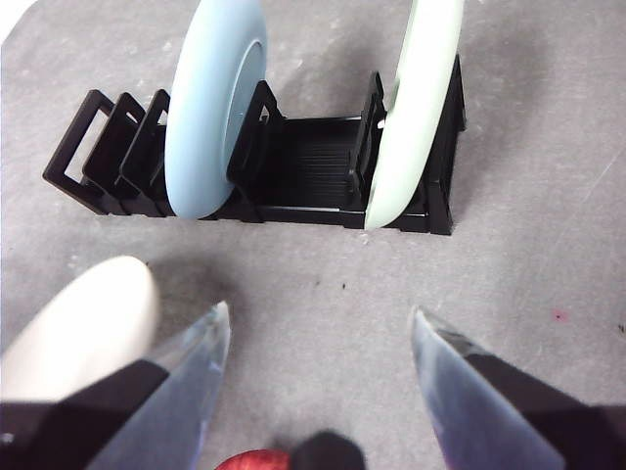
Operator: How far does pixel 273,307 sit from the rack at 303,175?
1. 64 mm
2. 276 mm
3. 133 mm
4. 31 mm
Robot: 3
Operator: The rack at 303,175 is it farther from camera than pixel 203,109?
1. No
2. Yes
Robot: 2
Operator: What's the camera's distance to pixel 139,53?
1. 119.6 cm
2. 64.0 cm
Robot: 2
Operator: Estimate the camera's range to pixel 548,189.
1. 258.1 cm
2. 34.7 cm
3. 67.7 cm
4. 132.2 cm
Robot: 2
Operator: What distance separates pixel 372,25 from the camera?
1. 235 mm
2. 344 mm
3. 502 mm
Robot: 3
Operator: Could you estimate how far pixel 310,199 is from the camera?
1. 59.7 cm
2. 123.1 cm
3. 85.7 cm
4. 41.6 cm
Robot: 4
